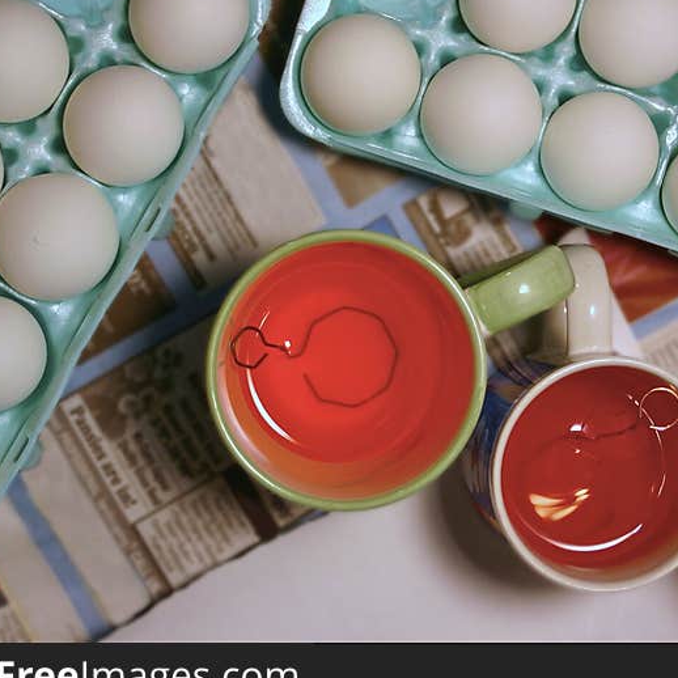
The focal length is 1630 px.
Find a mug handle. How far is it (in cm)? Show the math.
Location: (580, 313)
Opposite edges: (564, 363), (594, 250)
Apparent span = √((594 − 564)² + (363 − 250)²) = 117 px
Physical span ≈ 3.9 cm
Distance = focal length × physical span ÷ apparent span = 1630 × 3.9 ÷ 117 = 54.3 cm
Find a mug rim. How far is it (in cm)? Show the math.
Location: (441, 457)
Opposite edges: (227, 295), (465, 444)
Apparent span = √((465 − 227)² + (444 − 295)²) = 281 px
Physical span ≈ 9.0 cm
Distance = focal length × physical span ÷ apparent span = 1630 × 9.0 ÷ 281 = 52.2 cm
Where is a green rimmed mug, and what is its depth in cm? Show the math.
Location: (361, 361)
Opposite edges: (220, 429), (568, 265)
Apparent span = √((568 − 220)² + (429 − 265)²) = 385 px
Physical span ≈ 13.3 cm
Distance = focal length × physical span ÷ apparent span = 1630 × 13.3 ÷ 385 = 56.3 cm
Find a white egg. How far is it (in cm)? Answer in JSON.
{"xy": [53, 236], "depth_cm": 53.3}
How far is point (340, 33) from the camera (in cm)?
54.8
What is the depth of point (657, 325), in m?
0.614
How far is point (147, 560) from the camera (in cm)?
60.8
